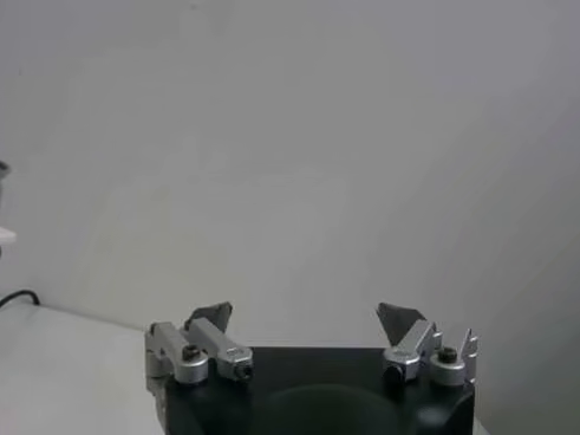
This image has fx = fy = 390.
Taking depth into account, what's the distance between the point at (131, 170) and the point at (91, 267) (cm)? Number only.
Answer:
15.1
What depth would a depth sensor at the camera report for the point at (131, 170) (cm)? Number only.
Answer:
54.3
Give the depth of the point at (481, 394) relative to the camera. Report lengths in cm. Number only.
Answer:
54.6
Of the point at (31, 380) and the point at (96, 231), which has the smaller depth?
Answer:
point at (31, 380)
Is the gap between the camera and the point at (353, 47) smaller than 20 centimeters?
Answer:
nope
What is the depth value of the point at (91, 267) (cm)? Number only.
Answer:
55.5
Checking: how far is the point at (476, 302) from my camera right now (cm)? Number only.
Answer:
53.2
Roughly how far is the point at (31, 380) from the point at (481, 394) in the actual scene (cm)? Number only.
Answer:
56.3
